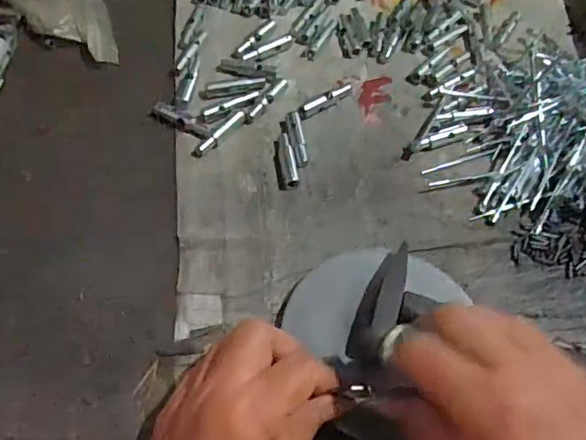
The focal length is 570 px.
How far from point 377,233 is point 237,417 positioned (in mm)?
186

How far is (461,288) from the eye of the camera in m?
0.382

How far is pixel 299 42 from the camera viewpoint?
52.2 centimetres

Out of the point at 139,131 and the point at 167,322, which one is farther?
the point at 139,131

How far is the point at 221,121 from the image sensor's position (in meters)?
0.459

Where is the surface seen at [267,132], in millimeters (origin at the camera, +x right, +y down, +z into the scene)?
(-20, -71, 464)

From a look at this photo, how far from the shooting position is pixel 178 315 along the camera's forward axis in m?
0.364

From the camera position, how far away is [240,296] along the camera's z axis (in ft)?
1.226

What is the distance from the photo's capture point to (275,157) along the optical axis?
17.62 inches

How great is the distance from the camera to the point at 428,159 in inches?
17.89

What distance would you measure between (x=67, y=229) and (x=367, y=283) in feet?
0.691

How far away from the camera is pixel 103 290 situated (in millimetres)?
370

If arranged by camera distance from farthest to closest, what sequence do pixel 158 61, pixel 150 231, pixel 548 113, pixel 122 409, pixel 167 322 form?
pixel 158 61
pixel 548 113
pixel 150 231
pixel 167 322
pixel 122 409

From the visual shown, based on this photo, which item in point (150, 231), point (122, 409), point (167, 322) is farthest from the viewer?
point (150, 231)

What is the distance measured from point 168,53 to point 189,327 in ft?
0.885

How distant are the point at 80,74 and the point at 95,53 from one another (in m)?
0.024

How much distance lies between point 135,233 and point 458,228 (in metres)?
0.232

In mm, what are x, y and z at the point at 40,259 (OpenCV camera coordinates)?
(-169, 27, 381)

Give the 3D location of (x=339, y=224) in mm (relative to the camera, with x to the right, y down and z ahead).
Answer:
(33, 3, 410)

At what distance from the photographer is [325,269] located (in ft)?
1.252

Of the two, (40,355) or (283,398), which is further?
(40,355)

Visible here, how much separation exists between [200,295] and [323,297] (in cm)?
8.1
